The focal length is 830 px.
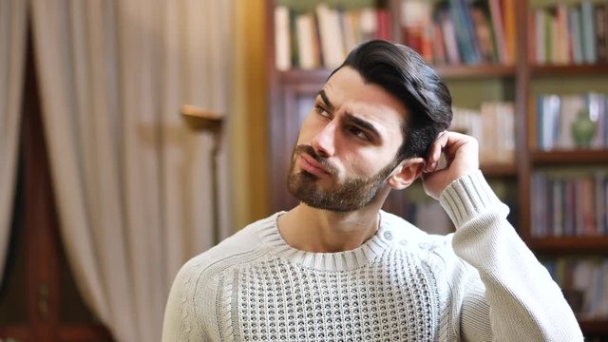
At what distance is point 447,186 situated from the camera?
151cm

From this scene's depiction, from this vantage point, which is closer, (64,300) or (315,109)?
(315,109)

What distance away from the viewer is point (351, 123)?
1390mm

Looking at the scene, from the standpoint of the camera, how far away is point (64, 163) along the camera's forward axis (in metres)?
3.54

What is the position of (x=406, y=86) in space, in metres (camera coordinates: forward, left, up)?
(1.39, -0.17, 0.14)

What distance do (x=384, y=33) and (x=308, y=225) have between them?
80.1 inches

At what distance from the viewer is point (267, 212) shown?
364cm

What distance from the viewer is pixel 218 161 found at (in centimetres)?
360

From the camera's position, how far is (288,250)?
148cm

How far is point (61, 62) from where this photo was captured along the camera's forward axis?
3.54 metres

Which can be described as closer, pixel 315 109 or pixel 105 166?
pixel 315 109

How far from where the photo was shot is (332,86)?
4.70 ft

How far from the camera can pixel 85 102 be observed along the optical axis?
11.7 ft

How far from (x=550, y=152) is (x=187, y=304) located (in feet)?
7.79

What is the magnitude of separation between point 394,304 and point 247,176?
231 centimetres

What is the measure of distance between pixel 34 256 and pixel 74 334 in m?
0.40

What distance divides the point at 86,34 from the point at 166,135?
0.54m

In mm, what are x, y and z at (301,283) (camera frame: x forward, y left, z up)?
(1452, 4, -197)

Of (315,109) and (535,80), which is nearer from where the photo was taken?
(315,109)

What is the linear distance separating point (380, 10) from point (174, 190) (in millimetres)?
1153

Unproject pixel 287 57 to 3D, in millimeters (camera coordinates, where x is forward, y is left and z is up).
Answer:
(3352, 67, 458)
